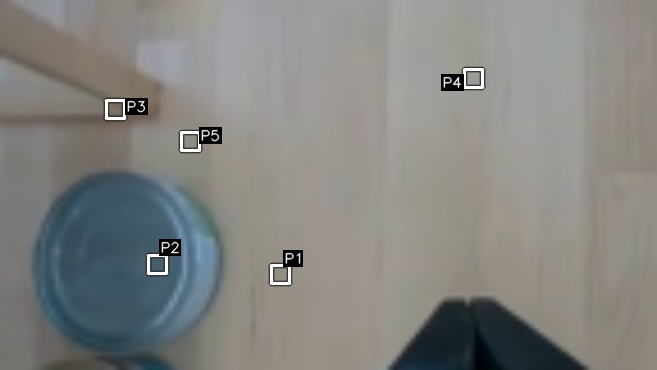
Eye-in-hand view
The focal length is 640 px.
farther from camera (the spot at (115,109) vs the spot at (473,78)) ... The spot at (115,109).
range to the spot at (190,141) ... 0.34 m.
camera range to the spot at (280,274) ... 0.32 m.
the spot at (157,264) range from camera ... 0.31 m.
